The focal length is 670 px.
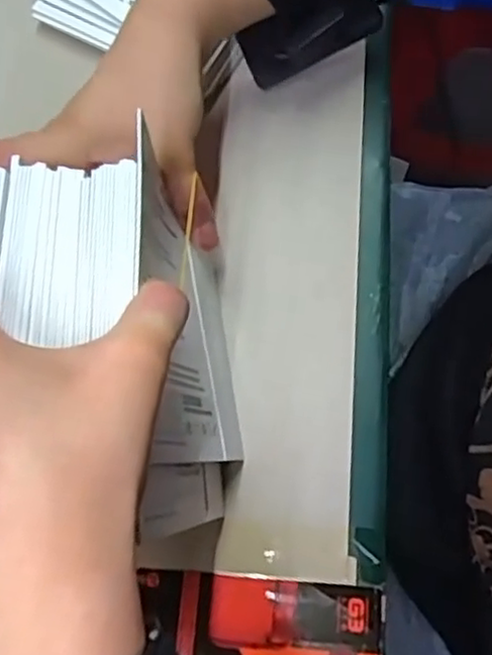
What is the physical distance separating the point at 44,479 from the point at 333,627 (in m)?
0.175

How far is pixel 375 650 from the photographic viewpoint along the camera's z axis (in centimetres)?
29.5

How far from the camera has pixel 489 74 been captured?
0.804 meters

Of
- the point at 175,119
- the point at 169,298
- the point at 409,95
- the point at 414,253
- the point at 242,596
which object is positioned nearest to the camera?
the point at 169,298

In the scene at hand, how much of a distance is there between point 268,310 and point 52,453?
16.0 cm

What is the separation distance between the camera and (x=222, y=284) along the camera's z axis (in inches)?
12.97

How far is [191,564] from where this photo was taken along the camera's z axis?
1.009 ft

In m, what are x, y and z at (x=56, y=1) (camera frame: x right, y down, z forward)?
(-0.105, -0.181, 0.356)

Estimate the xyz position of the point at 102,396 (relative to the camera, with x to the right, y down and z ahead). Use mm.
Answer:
(-38, 17, 186)

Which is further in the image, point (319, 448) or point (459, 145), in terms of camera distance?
point (459, 145)

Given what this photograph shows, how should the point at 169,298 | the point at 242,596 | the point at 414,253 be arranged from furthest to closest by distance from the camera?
the point at 414,253, the point at 242,596, the point at 169,298

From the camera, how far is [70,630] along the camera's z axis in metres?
0.163

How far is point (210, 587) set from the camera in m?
0.307

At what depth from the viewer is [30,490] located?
171 millimetres

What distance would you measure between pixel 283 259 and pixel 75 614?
18.9 cm

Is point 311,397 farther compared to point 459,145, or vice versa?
point 459,145

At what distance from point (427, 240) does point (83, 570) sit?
351 mm

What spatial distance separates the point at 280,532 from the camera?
307 millimetres

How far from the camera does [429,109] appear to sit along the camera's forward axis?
0.885 m

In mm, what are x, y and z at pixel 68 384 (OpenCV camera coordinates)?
(-47, 14, 187)

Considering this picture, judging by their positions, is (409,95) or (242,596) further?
(409,95)

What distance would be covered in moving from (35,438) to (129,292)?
0.191 ft

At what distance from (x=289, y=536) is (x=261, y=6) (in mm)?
232
